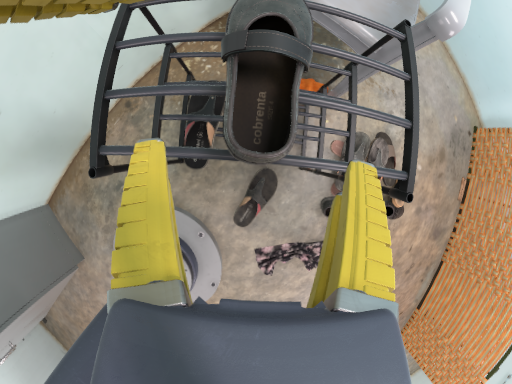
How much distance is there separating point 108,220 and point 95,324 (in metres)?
0.621

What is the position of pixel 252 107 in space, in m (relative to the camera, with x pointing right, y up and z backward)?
(-0.003, 0.083, -0.198)

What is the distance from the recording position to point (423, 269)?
1009 millimetres

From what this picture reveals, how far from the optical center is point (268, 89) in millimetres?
196

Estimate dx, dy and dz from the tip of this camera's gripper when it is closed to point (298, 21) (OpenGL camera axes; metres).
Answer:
(0.041, 0.150, -0.010)

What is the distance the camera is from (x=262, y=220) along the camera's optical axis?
0.892m

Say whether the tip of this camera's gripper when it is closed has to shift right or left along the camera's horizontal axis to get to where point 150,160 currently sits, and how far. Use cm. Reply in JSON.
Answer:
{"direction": "left", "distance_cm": 5.7}

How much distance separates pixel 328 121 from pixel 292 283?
76.0 cm

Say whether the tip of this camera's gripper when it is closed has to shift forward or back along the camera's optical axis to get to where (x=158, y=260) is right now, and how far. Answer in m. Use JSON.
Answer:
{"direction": "back", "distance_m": 0.084}

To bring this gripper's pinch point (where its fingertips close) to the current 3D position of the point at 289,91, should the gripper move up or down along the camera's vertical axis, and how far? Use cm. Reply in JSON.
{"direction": "up", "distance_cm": 8.8}

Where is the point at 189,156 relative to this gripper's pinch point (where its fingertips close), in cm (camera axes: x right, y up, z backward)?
(-7.3, 2.6, -7.8)

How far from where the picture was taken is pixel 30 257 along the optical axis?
55.3 cm

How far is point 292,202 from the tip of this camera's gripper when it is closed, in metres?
0.756

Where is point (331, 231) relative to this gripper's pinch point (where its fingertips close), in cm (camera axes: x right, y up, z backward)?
(4.6, -3.7, 2.3)

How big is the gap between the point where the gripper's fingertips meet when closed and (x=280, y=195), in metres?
0.738

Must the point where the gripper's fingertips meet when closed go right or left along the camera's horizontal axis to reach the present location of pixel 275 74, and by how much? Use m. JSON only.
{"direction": "right", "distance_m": 0.020}

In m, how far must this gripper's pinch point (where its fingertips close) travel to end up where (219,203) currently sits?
0.742

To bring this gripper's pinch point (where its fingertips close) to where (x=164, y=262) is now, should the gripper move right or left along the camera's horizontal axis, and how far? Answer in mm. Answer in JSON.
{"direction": "left", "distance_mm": 30}

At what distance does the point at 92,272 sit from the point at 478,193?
235.0 cm

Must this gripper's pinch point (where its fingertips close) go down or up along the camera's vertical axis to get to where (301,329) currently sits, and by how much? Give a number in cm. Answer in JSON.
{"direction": "down", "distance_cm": 4.9}
